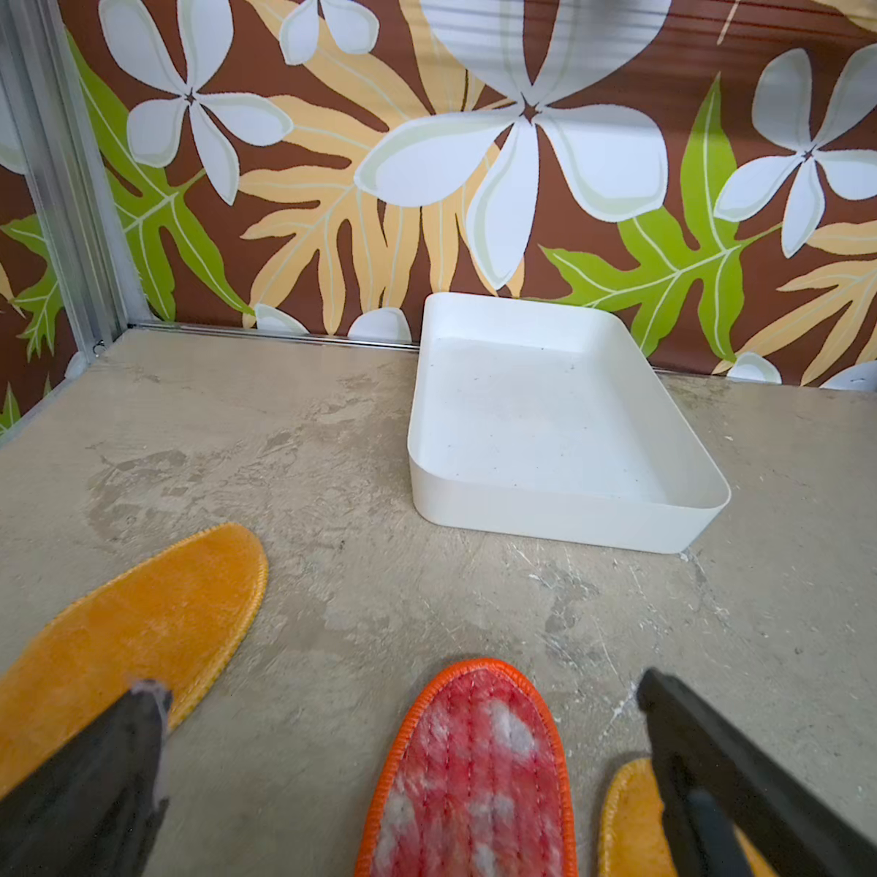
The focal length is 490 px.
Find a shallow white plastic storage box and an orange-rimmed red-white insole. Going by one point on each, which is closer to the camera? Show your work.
Shallow white plastic storage box: at (557, 446), depth ~ 37.0 cm
Orange-rimmed red-white insole: at (469, 811), depth ~ 17.6 cm
Compare the depths: 17.6 < 37.0
Closer: orange-rimmed red-white insole
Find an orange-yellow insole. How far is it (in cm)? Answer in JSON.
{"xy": [162, 625], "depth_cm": 22.1}
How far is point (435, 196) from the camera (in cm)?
42.7
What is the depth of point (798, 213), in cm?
42.1
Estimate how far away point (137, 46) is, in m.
0.377
